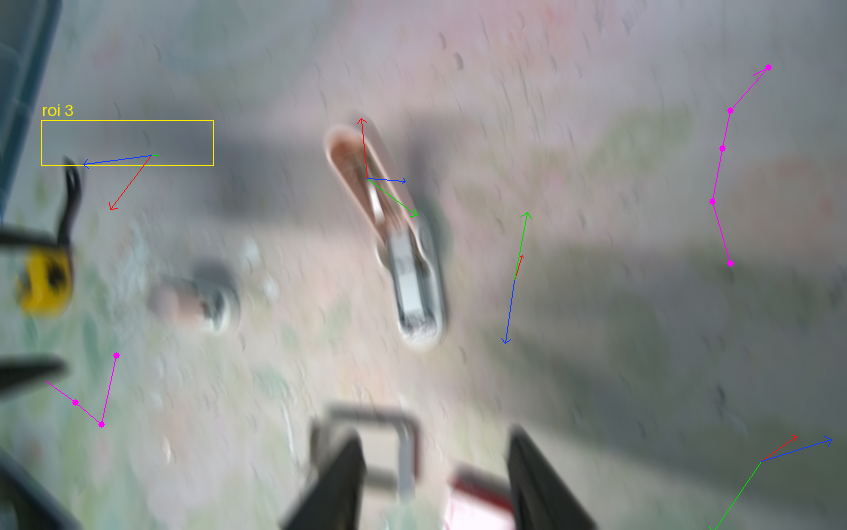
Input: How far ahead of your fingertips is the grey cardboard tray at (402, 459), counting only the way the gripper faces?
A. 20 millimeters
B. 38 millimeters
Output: B.
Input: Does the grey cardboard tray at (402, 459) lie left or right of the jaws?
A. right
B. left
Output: B.
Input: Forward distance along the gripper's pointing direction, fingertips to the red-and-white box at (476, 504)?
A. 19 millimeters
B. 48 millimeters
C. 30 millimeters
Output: A.
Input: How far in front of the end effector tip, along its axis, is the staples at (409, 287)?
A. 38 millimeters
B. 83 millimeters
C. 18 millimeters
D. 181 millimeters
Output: B.
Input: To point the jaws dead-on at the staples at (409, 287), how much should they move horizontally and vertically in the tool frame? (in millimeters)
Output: Left: 10 millimeters, then up: 9 millimeters
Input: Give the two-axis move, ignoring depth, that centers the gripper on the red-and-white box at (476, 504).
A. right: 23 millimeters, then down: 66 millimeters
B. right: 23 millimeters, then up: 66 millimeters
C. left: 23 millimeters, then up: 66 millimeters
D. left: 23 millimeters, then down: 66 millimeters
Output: A.
